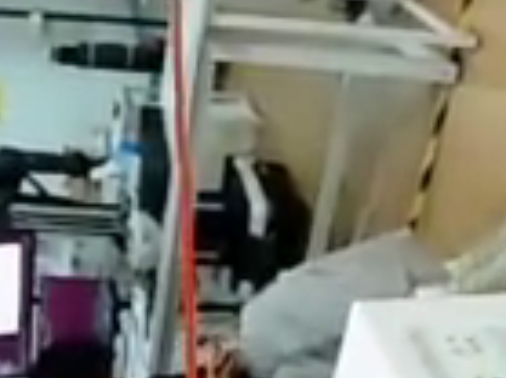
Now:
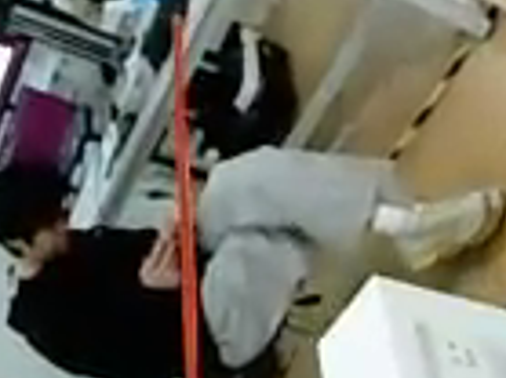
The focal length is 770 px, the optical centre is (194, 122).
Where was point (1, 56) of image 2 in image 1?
[11, 253]
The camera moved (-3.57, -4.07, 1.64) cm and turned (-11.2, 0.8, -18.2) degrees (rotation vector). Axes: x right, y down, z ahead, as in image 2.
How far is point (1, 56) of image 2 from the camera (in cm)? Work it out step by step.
Match in image 1: (11, 253)
Lens distortion: too large to triangulate
Depth ~ 248.4 cm
